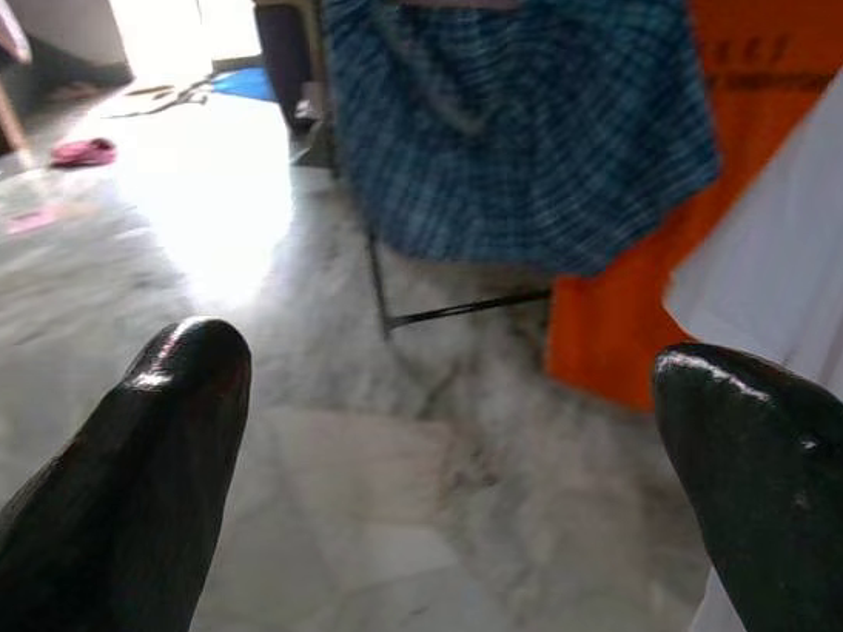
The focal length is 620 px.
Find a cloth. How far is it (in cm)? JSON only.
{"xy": [537, 134], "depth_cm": 64.5}
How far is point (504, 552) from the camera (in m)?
0.852
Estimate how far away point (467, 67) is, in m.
0.648
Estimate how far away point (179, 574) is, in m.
0.072
